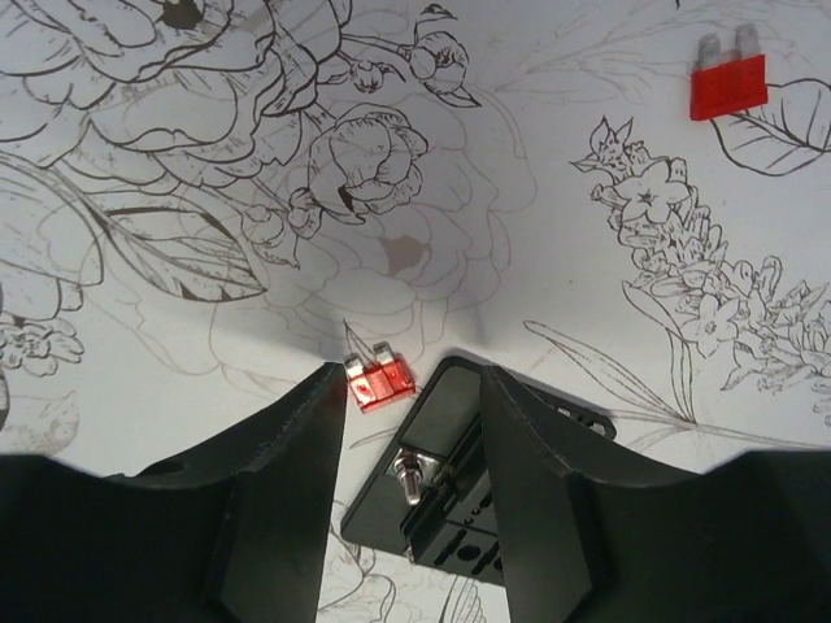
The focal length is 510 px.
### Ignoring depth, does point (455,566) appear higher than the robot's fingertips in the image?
no

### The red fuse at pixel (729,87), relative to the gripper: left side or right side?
right

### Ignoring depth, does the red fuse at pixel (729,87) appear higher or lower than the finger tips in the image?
higher

